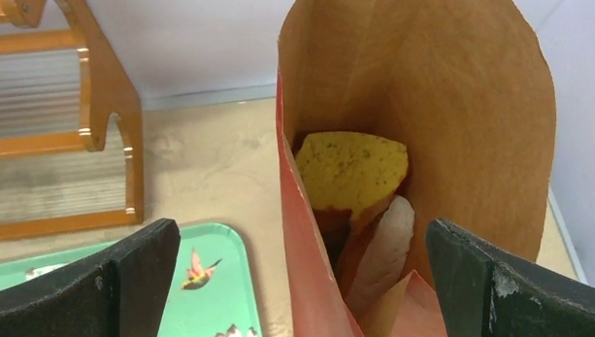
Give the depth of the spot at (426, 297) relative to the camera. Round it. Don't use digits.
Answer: eighteen centimetres
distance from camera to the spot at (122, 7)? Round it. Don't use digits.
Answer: forty-five centimetres
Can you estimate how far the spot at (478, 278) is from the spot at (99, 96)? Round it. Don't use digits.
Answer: forty-three centimetres
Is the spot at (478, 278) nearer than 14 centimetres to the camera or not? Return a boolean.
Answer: true
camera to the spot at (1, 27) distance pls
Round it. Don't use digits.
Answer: forty-five centimetres
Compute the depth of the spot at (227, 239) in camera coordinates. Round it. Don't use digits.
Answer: fifty-four centimetres
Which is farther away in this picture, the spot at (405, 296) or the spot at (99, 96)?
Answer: the spot at (99, 96)
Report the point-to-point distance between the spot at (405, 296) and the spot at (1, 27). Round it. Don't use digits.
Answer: forty-nine centimetres
